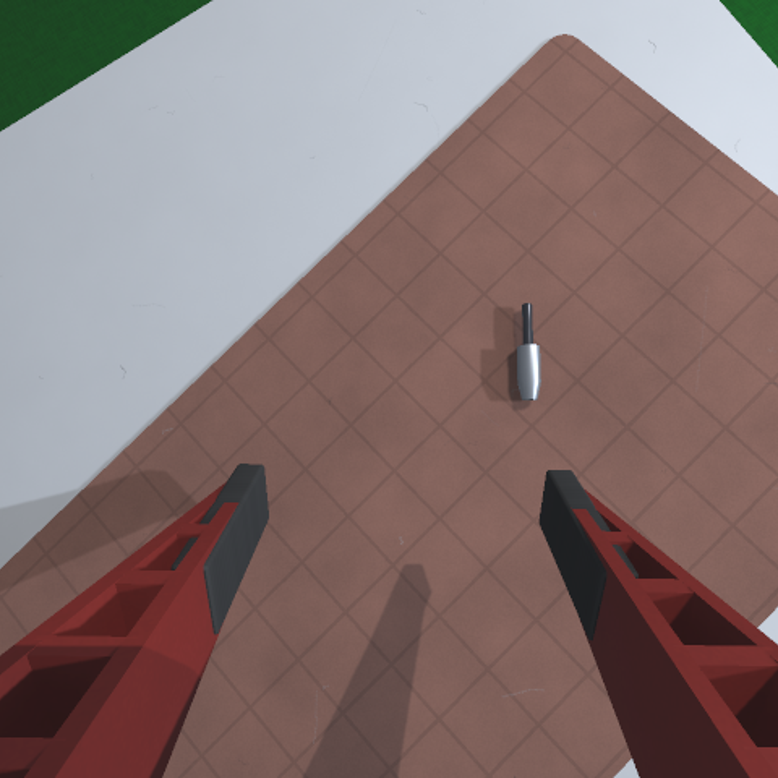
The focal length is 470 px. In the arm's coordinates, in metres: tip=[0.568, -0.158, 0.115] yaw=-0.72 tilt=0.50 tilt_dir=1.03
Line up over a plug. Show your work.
Plug: at (529, 359)
Spot straight below the gripper: (420, 478)
Error right in the image ≈ 0.043 m
Error up in the image ≈ 0.048 m
Image right, in the arm's axes = (cos(yaw), sin(yaw)) = (cos(-0.72), sin(-0.72)) = (0.752, -0.659)
Image up, in the arm's axes = (-sin(yaw), cos(yaw)) = (0.659, 0.752)
Move = error right × image right + error up × image up = 0.043 × (0.752, -0.659) + 0.048 × (0.659, 0.752) = (0.064, 0.008) m
Target = tip + move = (0.568, -0.158) + (0.064, 0.008) = (0.632, -0.150) m
Length of the move = √(0.064² + 0.008²) = 0.064 m
Lined up already (within 0.02 m)? 0.064 ≥ 0.02, so no
